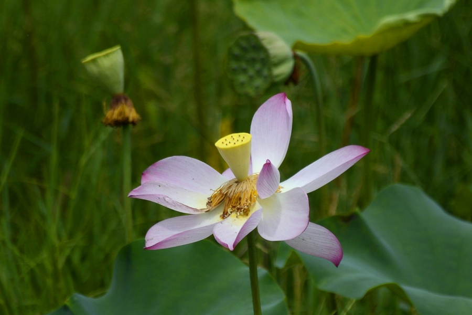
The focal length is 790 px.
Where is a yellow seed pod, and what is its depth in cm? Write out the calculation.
Pixel: (236, 153)
Edges: (231, 134), (243, 180)
Span in the image = sqrt((243 - 231)^2 + (180 - 134)^2) = 48 px
Real span: about 3.8 cm
Distance = focal length * real span / span in the image = 790 * 3.8 / 48 = 62.5 cm
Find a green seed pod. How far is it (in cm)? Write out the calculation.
Pixel: (258, 62)
Edges: (228, 76), (289, 48)
Span in the image = sqrt((289 - 228)^2 + (76 - 48)^2) = 67 px
Real span: about 8.1 cm
Distance = focal length * real span / span in the image = 790 * 8.1 / 67 = 95.5 cm
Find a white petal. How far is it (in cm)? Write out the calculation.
Pixel: (179, 184)
Edges: (130, 192), (225, 180)
Span in the image = sqrt((225 - 130)^2 + (192 - 180)^2) = 96 px
Real span: about 7.9 cm
Distance = focal length * real span / span in the image = 790 * 7.9 / 96 = 65.0 cm
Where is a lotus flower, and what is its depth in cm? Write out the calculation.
Pixel: (246, 190)
Edges: (130, 196), (367, 152)
Span in the image = sqrt((367 - 130)^2 + (196 - 152)^2) = 241 px
Real span: about 19.2 cm
Distance = focal length * real span / span in the image = 790 * 19.2 / 241 = 62.9 cm
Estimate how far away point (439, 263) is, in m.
0.88
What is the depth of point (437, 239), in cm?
90.3
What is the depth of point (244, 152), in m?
0.63
